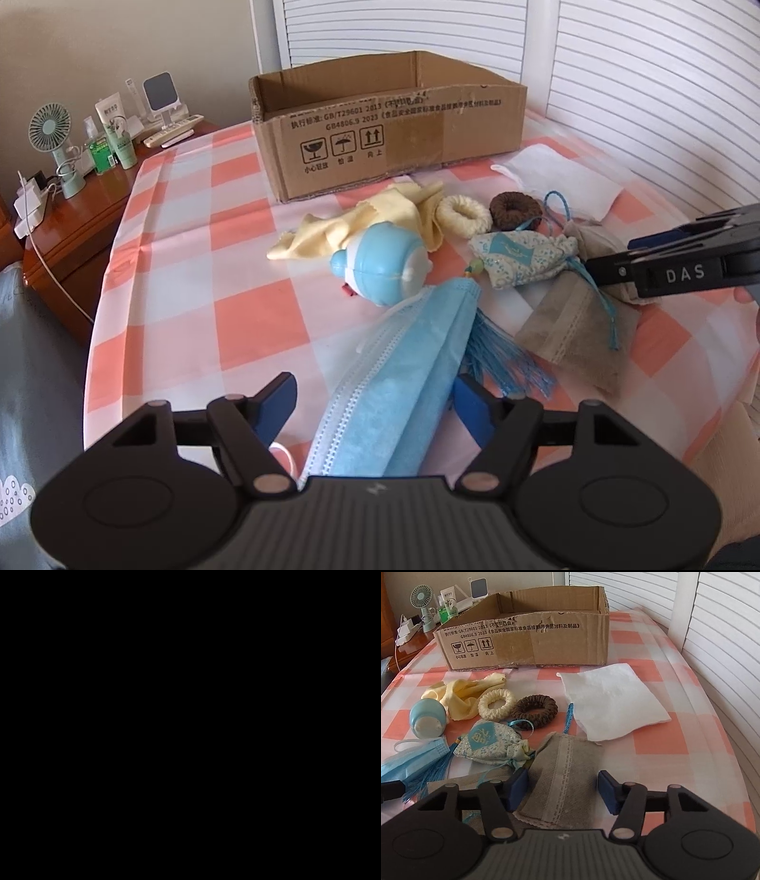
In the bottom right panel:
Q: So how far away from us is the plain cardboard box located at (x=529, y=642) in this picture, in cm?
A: 25 cm
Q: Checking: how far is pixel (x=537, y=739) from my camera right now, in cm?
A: 20 cm
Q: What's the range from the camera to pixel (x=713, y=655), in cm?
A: 29 cm
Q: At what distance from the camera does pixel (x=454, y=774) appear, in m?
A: 0.17 m
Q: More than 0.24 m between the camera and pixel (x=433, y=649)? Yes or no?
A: yes
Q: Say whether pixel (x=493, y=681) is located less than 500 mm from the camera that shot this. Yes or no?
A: yes
